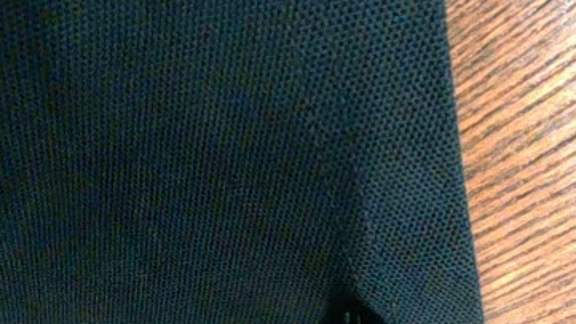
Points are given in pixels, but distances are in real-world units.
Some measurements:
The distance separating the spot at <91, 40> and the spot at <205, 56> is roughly 1.7 centimetres.
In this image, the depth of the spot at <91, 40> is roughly 7.9 centimetres.
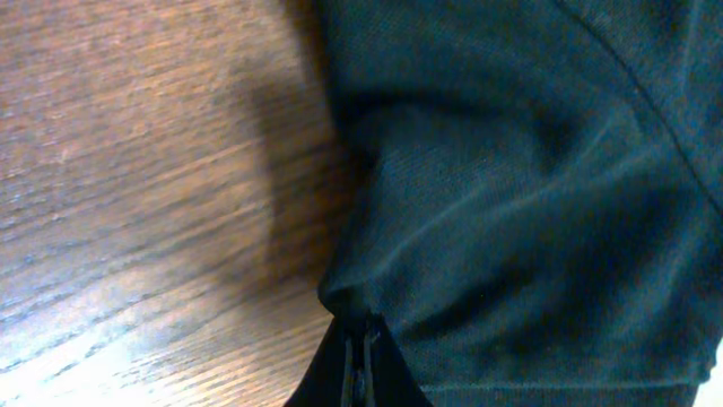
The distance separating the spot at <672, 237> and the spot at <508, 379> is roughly 7.7 centimetres.
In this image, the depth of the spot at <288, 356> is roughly 10.3 centimetres.
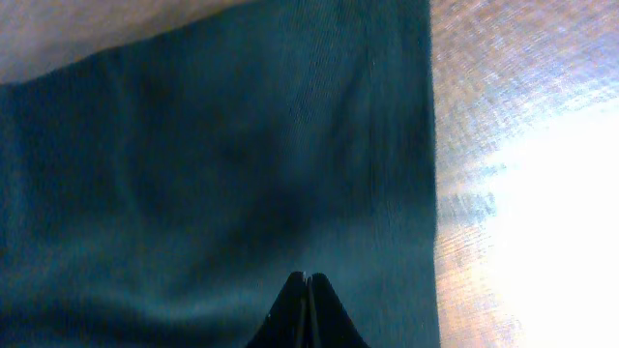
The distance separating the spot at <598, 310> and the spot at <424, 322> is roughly 6.1 centimetres.
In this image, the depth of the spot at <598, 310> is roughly 11.5 centimetres.
